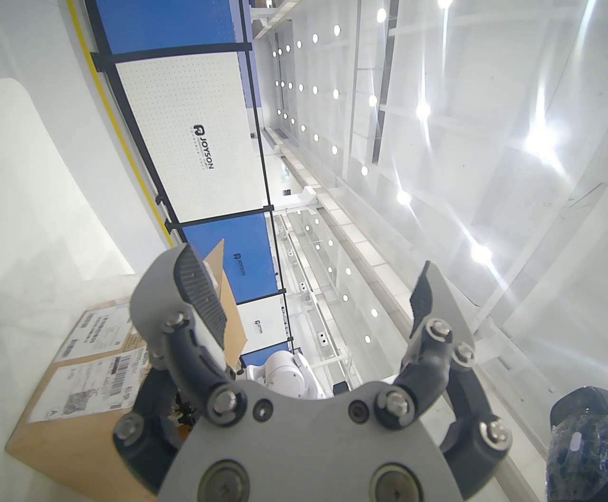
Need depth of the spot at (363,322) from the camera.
~7.332 metres
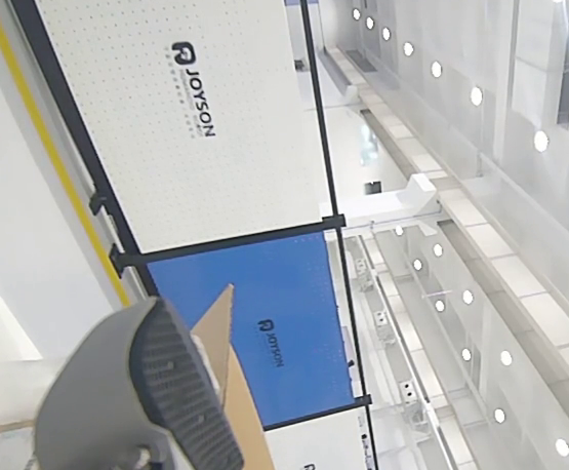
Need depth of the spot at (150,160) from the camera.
~2.583 metres
